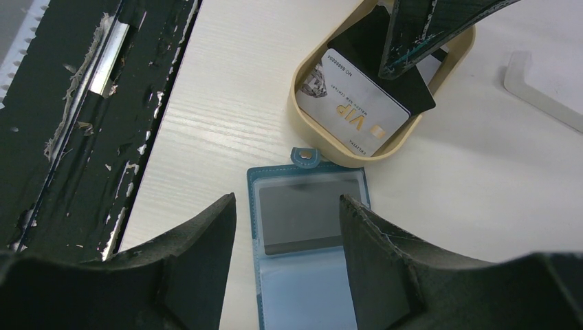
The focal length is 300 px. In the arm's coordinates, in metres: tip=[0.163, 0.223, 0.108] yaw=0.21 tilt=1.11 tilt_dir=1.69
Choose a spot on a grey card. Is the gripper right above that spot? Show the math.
Grey card: at (303, 214)
Going straight down, the gripper lands at: (269, 211)
Error right in the image ≈ 0.028 m
Error up in the image ≈ -0.002 m
Image right, in the arm's axes = (cos(yaw), sin(yaw)) = (cos(0.21), sin(0.21)) = (0.978, 0.208)
Image up, in the arm's axes = (-sin(yaw), cos(yaw)) = (-0.208, 0.978)
Move = error right × image right + error up × image up = 0.028 × (0.978, 0.208) + (-0.002) × (-0.208, 0.978) = (0.028, 0.004) m
Target = tip + move = (0.163, 0.223) + (0.028, 0.004) = (0.191, 0.227) m
Length of the move = √(0.028² + 0.004²) = 0.028 m
Lined up (within 0.02 m)? 0.028 ≥ 0.02, so no
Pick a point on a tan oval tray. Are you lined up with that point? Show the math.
Tan oval tray: at (297, 111)
Going straight down, the gripper lands at: (269, 211)
Error right in the image ≈ 0.018 m
Error up in the image ≈ 0.074 m
Image right, in the arm's axes = (cos(yaw), sin(yaw)) = (cos(0.21), sin(0.21)) = (0.978, 0.208)
Image up, in the arm's axes = (-sin(yaw), cos(yaw)) = (-0.208, 0.978)
Move = error right × image right + error up × image up = 0.018 × (0.978, 0.208) + 0.074 × (-0.208, 0.978) = (0.002, 0.076) m
Target = tip + move = (0.163, 0.223) + (0.002, 0.076) = (0.165, 0.299) m
Length of the move = √(0.002² + 0.076²) = 0.076 m
Lined up (within 0.02 m)? 0.076 ≥ 0.02, so no
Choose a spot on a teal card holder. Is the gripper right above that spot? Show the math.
Teal card holder: at (309, 276)
Going straight down, the gripper lands at: (269, 211)
Error right in the image ≈ 0.031 m
Error up in the image ≈ -0.050 m
Image right, in the arm's axes = (cos(yaw), sin(yaw)) = (cos(0.21), sin(0.21)) = (0.978, 0.208)
Image up, in the arm's axes = (-sin(yaw), cos(yaw)) = (-0.208, 0.978)
Move = error right × image right + error up × image up = 0.031 × (0.978, 0.208) + (-0.050) × (-0.208, 0.978) = (0.041, -0.042) m
Target = tip + move = (0.163, 0.223) + (0.041, -0.042) = (0.204, 0.181) m
Length of the move = √(0.041² + (-0.042)²) = 0.059 m
Lined up (within 0.02 m)? 0.059 ≥ 0.02, so no
